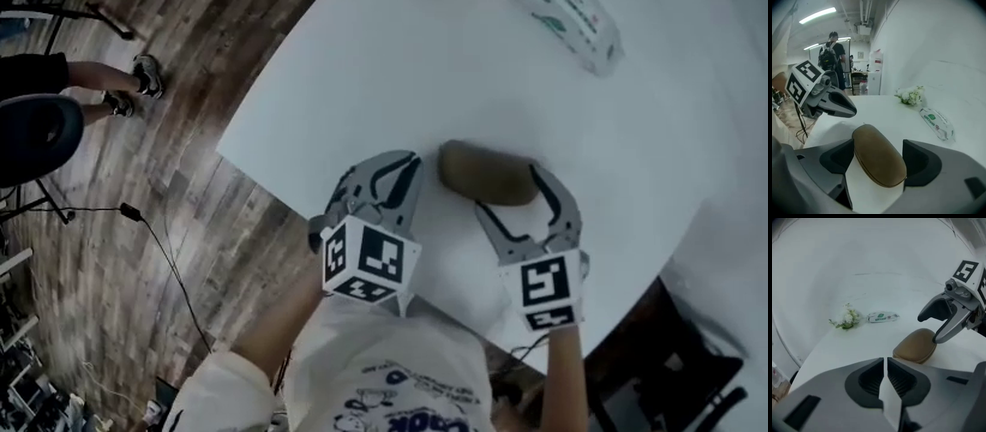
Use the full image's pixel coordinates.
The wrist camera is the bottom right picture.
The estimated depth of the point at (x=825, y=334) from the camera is 0.310 meters.
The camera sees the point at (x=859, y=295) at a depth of 0.414 meters.
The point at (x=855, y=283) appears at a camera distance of 0.382 meters.
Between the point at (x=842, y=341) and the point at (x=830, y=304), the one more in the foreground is the point at (x=842, y=341).
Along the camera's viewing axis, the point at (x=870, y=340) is 0.243 meters out.
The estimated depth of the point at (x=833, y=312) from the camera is 0.437 meters.
